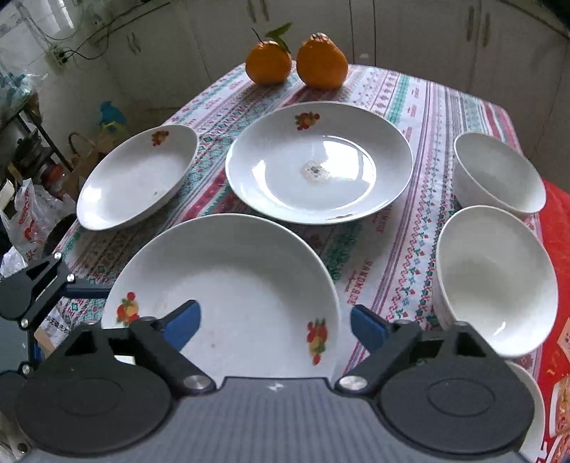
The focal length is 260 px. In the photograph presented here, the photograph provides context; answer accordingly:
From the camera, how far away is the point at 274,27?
0.807m

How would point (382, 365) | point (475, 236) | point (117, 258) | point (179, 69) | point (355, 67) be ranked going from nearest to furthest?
point (382, 365), point (475, 236), point (117, 258), point (355, 67), point (179, 69)

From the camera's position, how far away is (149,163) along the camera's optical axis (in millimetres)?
328

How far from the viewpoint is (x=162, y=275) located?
0.694ft

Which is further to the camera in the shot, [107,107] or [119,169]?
[107,107]

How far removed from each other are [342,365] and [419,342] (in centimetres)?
10.1

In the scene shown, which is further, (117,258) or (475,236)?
(117,258)

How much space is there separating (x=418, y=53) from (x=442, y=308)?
0.989m

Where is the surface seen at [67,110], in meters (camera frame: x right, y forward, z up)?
(-1.309, 1.119, 0.838)

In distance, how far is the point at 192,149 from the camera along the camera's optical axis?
0.946 feet

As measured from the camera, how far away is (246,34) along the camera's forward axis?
0.874 metres

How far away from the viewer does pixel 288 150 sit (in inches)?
11.45

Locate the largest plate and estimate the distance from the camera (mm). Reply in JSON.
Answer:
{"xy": [228, 285], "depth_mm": 212}

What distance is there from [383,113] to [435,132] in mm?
77

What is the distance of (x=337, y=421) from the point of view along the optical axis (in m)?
0.043

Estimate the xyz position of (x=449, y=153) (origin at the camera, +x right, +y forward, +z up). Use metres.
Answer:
(0.209, 0.255, 0.109)

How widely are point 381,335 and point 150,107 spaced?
1944 millimetres

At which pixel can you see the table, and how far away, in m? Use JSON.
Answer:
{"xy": [420, 118], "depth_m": 0.299}

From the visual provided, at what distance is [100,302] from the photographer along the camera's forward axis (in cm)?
22.3
